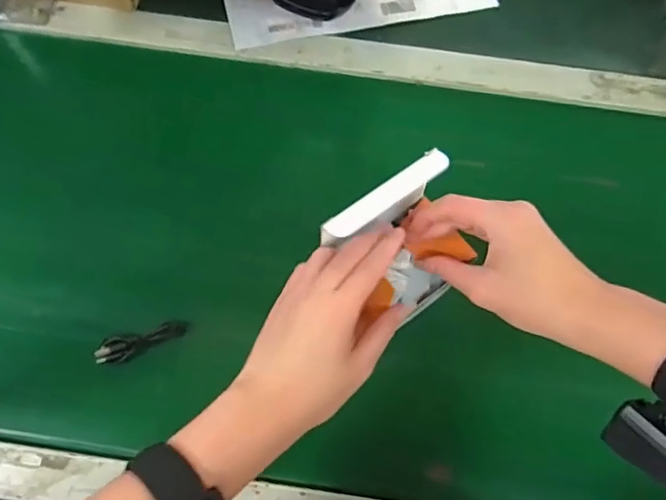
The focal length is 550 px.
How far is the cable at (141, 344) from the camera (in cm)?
47.3
